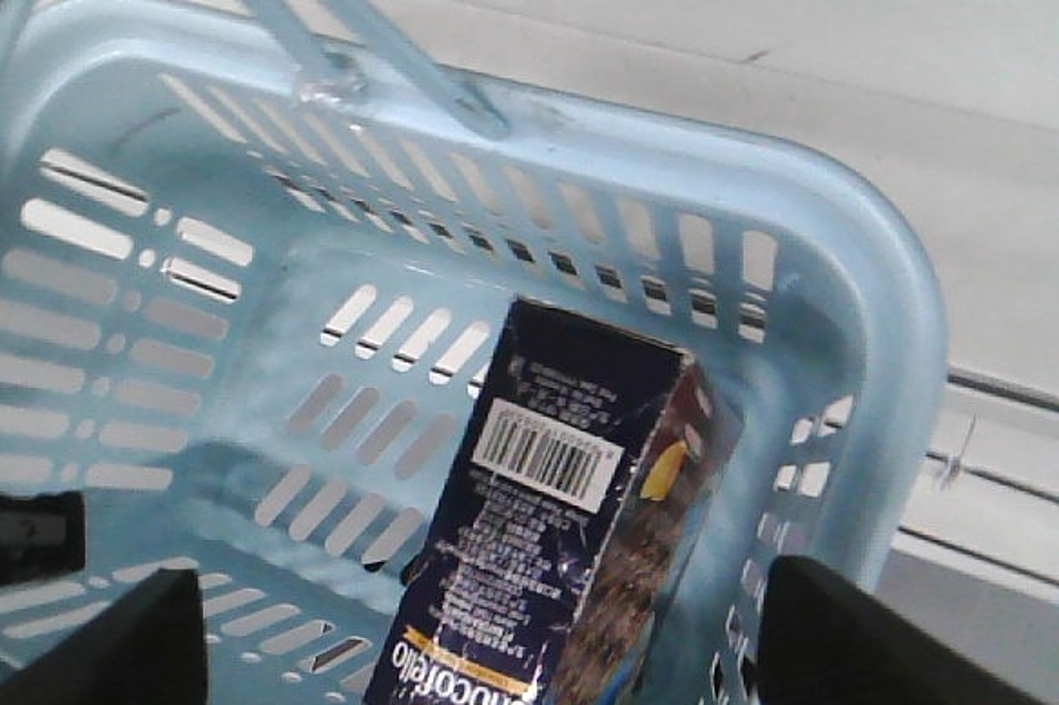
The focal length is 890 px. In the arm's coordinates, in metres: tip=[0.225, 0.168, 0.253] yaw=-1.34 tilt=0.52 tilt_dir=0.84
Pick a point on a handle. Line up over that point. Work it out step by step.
Handle: at (336, 82)
Where the gripper would land: (579, 570)
Error right in the image ≈ -0.063 m
Error up in the image ≈ 0.114 m
Image right, in the arm's axes = (cos(yaw), sin(yaw)) = (cos(-1.34), sin(-1.34)) = (0.229, -0.973)
Image up, in the arm's axes = (-sin(yaw), cos(yaw)) = (0.973, 0.229)
Move = error right · image right + error up · image up = -0.063 · (0.229, -0.973) + 0.114 · (0.973, 0.229) = (0.096, 0.087) m
Goal = tip + move = (0.225, 0.168) + (0.096, 0.087) = (0.321, 0.255) m
Distance to move = √(0.096² + 0.087²) = 0.130 m
Lined up to begin with (within 0.02 m)? 0.130 ≥ 0.02, so no
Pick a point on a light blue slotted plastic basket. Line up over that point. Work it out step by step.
Light blue slotted plastic basket: at (222, 267)
Where the gripper would land: (579, 570)
Error right in the image ≈ -0.174 m
Error up in the image ≈ 0.100 m
Image right, in the arm's axes = (cos(yaw), sin(yaw)) = (cos(-1.34), sin(-1.34)) = (0.229, -0.973)
Image up, in the arm's axes = (-sin(yaw), cos(yaw)) = (0.973, 0.229)
Move = error right · image right + error up · image up = -0.174 · (0.229, -0.973) + 0.100 · (0.973, 0.229) = (0.057, 0.192) m
Goal = tip + move = (0.225, 0.168) + (0.057, 0.192) = (0.282, 0.360) m
Distance to move = √(0.057² + 0.192²) = 0.200 m
Lined up to begin with (within 0.02 m)? 0.200 ≥ 0.02, so no
